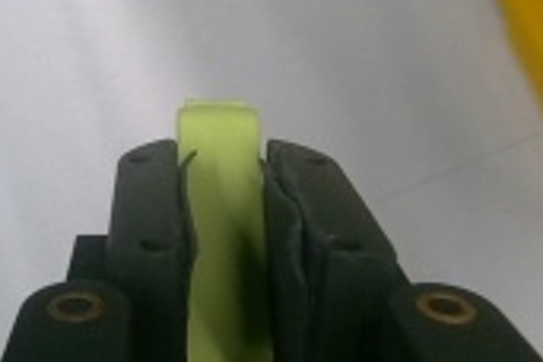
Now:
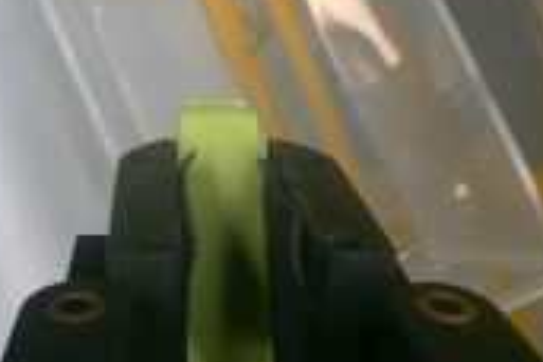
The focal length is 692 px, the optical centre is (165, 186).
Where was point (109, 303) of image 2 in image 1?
on the gripper
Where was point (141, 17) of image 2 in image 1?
out of view
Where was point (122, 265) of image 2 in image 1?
on the gripper
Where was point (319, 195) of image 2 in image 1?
on the gripper
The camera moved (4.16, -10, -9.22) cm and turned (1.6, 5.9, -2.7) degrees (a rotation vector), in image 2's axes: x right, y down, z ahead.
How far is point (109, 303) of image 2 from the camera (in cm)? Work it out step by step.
Match in image 1: it moves with the camera, so can't triangulate
Estimated depth ≈ 7.4 cm
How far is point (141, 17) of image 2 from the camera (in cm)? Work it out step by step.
Match in image 1: out of view, so can't triangulate
Estimated depth ≈ 43.4 cm
